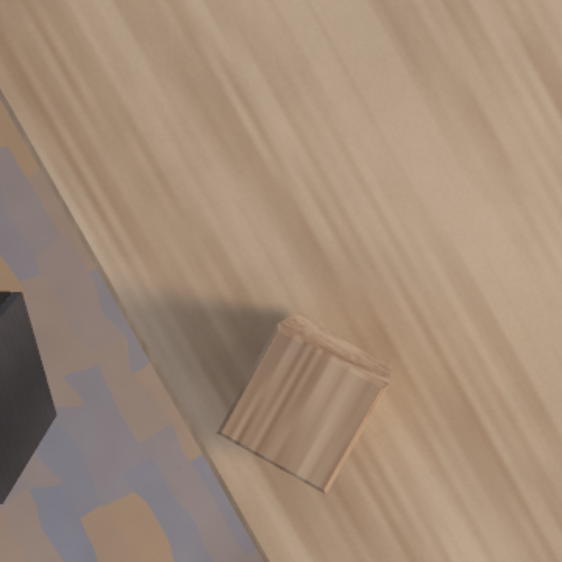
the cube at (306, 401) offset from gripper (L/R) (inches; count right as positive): -0.5
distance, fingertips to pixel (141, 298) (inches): 3.0
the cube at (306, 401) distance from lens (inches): 6.0
